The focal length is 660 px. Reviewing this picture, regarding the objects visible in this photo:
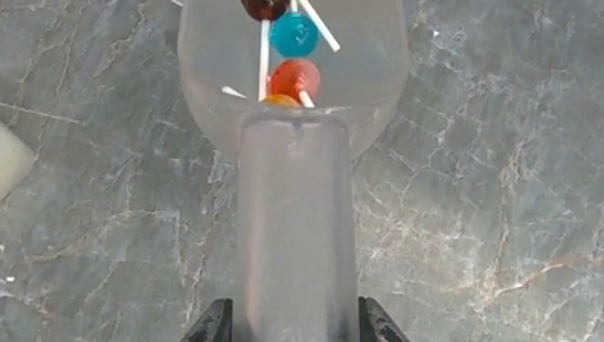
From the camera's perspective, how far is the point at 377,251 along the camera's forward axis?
33.0cm

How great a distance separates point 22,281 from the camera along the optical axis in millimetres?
309

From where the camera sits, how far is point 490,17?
0.355 meters

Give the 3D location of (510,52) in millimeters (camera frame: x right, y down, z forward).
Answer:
(109, -62, 353)

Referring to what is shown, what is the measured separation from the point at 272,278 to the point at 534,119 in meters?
0.263

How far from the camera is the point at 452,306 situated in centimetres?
33.0

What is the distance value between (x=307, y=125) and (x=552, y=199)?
239mm

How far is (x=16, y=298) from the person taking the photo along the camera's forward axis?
1.008 feet

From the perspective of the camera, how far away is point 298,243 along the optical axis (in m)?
0.129

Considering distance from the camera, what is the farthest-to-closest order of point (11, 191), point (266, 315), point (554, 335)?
point (554, 335), point (11, 191), point (266, 315)

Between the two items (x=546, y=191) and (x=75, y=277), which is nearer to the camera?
(x=75, y=277)

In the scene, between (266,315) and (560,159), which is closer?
(266,315)

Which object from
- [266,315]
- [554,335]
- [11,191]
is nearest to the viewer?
[266,315]

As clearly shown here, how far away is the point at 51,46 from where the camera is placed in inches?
12.88

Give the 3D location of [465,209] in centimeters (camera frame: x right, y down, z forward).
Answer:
(8.4, 2.0, 33.8)

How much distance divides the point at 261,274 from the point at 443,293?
224 mm

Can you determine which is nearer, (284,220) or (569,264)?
(284,220)

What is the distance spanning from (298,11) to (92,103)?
6.26 inches

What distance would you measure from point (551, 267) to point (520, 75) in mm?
102

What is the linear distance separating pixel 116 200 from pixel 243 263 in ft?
0.678

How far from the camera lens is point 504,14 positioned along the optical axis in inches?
14.03

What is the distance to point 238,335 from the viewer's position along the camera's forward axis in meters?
0.122

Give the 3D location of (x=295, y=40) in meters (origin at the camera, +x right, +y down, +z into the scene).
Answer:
(-0.002, -0.038, 0.197)
